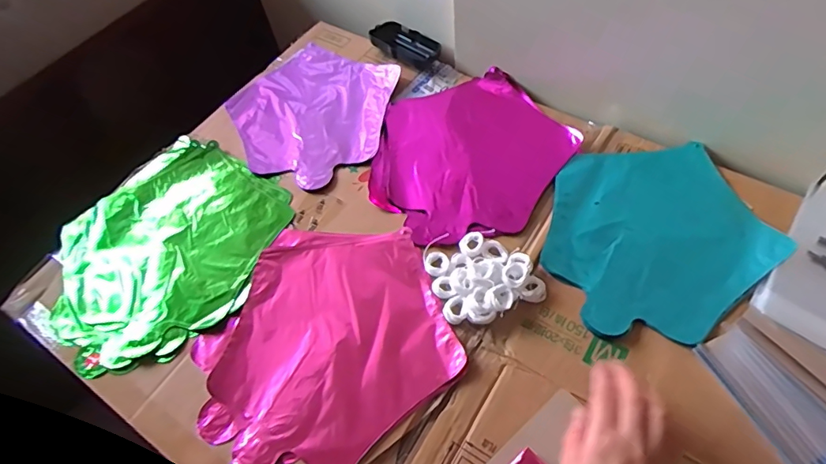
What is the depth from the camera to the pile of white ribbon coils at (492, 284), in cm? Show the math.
Opposite edges: (435, 295), (529, 257)
Real size across the line of sight: about 10.3 cm
Size in the image = sqrt((529 - 435)^2 + (295 - 257)^2) = 101 px
Focal length: about 490 px
Depth = focal length * real size / size in the image = 490 * 10.3 / 101 = 50.0 cm
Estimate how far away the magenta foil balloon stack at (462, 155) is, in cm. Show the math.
Opposite edges: (528, 94), (413, 240)
Real size across the line of sight: about 22.5 cm
Size in the image = sqrt((528 - 413)^2 + (240 - 94)^2) = 186 px
Depth = focal length * real size / size in the image = 490 * 22.5 / 186 = 59.3 cm
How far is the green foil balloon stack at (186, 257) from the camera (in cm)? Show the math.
Opposite edges: (59, 340), (271, 179)
Real size across the line of sight: about 30.5 cm
Size in the image = sqrt((271 - 59)^2 + (340 - 179)^2) = 266 px
Depth = focal length * real size / size in the image = 490 * 30.5 / 266 = 56.2 cm
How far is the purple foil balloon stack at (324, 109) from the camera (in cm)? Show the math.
Opposite edges: (224, 106), (387, 106)
Real size across the line of sight: about 21.6 cm
Size in the image = 387 - 224 = 163 px
Depth = focal length * real size / size in the image = 490 * 21.6 / 163 = 64.9 cm
